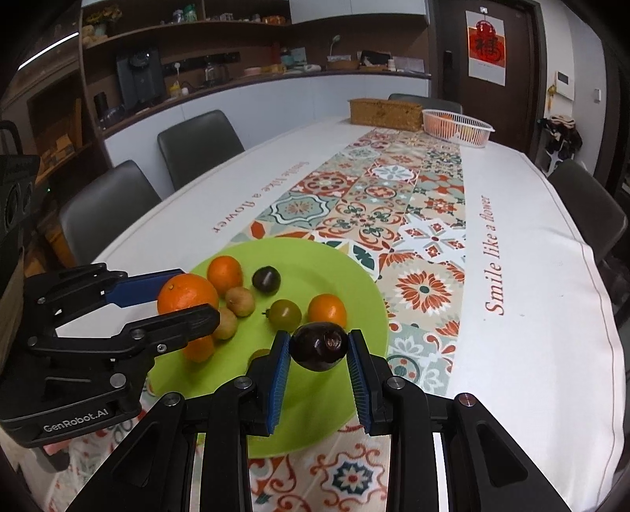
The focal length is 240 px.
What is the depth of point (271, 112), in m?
1.25
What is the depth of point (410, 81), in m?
1.19
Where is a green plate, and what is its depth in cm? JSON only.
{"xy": [318, 404], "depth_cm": 14.7}
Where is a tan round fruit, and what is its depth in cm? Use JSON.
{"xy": [228, 326], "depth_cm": 19.0}
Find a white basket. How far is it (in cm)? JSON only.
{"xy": [451, 127], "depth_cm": 58.3}
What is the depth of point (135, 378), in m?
0.07
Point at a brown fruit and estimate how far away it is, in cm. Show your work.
Location: (239, 299)
Endpoints: (229, 289), (252, 312)
Apparent span = sqrt((252 - 229)^2 + (312 - 289)^2) = 33 px
Physical span: about 2.8 cm
Depth = focal length * physical span / apparent span = 240 * 2.8 / 33 = 20.4 cm
